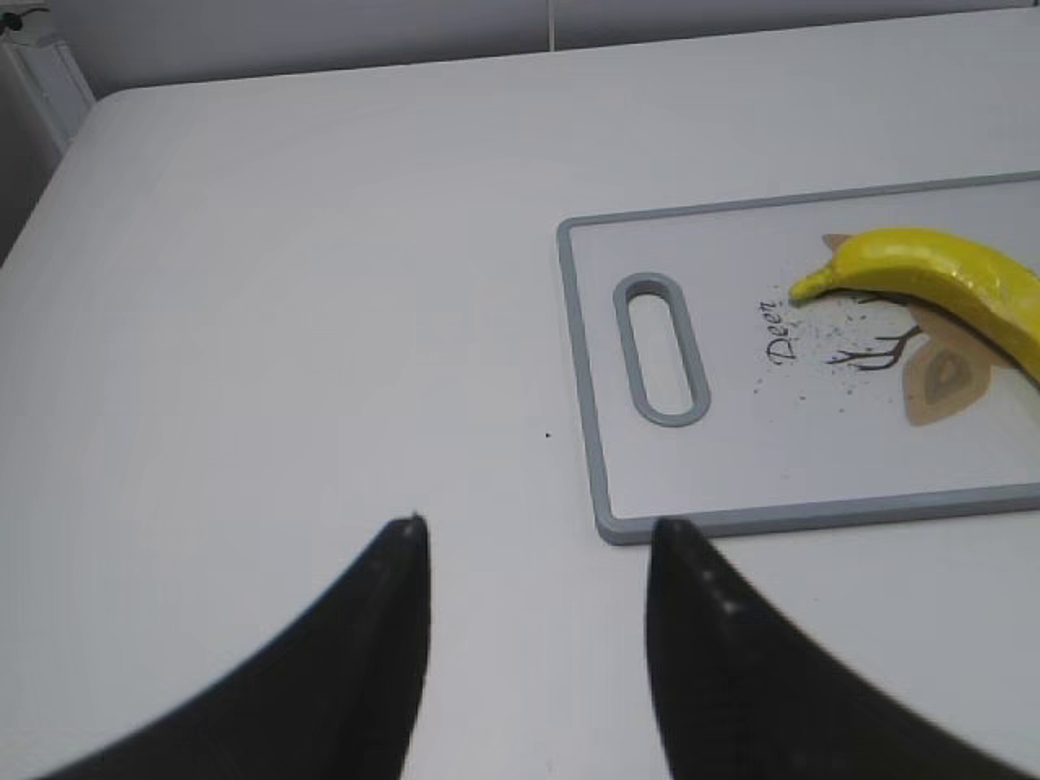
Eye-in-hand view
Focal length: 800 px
A hand reaching in from which edge of the photo is more likely to knock the banana, right or left? Right.
Which would a vertical shutter slit moving right-to-left across the frame expose first, the handle or the banana? The banana.
